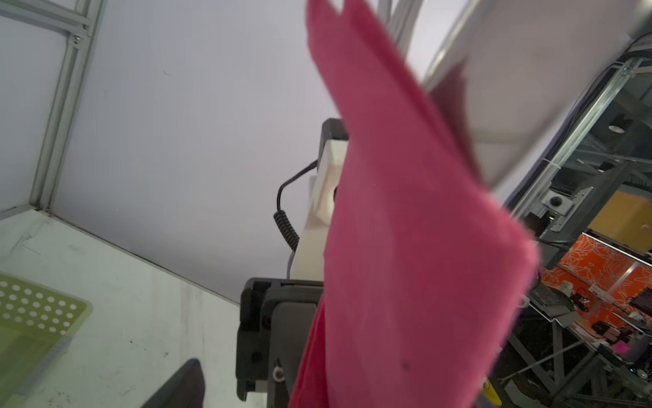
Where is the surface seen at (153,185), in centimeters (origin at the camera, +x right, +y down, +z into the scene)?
(-41.3, -4.1, 69.5)

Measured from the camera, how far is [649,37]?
61.3 cm

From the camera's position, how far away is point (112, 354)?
1.545 feet

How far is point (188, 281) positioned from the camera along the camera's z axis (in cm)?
70.2

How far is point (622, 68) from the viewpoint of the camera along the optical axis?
0.648 metres

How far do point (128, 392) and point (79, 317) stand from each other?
0.132 metres

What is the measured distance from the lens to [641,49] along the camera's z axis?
62.0 centimetres

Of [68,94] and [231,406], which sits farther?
[68,94]

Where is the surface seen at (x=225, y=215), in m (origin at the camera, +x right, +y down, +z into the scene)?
(-0.251, 0.026, 0.724)

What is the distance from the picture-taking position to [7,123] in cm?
53.5

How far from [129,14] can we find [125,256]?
0.482 metres

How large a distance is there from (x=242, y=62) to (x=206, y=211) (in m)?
0.333

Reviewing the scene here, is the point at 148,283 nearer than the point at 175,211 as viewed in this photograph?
Yes

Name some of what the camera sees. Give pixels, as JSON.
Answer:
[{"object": "roll", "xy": [400, 247]}]

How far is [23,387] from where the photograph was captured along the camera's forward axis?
31.1 centimetres

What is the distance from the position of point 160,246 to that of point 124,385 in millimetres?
354

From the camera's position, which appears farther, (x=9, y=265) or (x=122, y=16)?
(x=122, y=16)

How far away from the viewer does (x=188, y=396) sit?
82 mm
